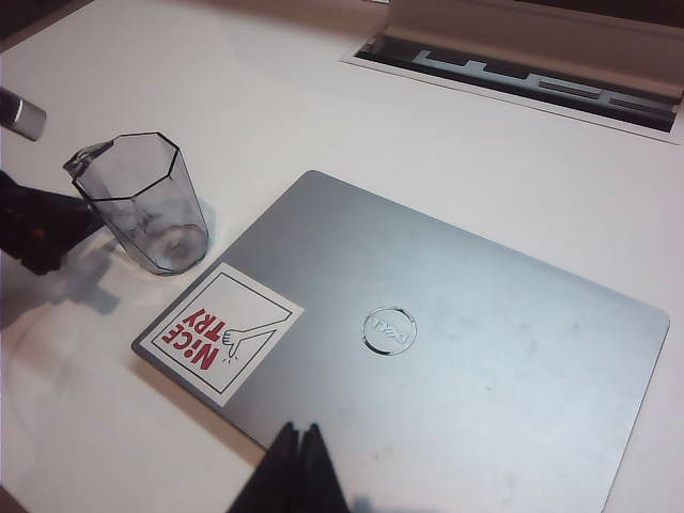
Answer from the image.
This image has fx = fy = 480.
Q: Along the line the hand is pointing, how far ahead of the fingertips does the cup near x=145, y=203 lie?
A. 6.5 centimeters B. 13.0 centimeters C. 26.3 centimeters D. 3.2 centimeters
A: C. 26.3 centimeters
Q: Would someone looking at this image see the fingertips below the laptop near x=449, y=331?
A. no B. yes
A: B. yes
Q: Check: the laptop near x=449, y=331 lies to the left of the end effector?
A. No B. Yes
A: A. No
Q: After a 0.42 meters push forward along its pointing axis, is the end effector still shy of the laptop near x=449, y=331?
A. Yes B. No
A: B. No
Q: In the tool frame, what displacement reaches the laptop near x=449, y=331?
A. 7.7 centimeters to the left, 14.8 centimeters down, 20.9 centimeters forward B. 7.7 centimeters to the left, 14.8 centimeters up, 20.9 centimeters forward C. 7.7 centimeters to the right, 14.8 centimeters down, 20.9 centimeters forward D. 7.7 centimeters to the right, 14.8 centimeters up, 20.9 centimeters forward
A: C. 7.7 centimeters to the right, 14.8 centimeters down, 20.9 centimeters forward
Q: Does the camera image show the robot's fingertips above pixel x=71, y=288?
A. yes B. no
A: B. no
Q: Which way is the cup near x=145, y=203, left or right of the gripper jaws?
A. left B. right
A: A. left
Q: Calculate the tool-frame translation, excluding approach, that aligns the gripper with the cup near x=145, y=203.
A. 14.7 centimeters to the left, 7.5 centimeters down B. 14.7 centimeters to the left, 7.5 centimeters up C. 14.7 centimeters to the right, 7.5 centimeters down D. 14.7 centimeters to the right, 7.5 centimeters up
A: A. 14.7 centimeters to the left, 7.5 centimeters down
